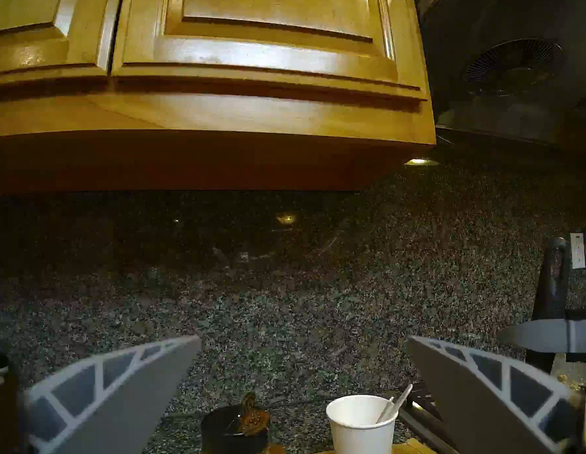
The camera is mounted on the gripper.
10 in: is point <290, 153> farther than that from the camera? yes
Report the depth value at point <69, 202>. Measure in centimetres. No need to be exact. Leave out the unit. 59
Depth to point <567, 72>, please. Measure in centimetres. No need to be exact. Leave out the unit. 56
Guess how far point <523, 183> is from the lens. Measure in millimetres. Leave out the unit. 842
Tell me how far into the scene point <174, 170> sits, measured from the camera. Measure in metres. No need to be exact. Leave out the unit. 0.53
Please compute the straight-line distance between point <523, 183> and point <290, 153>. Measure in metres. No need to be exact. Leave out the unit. 0.75
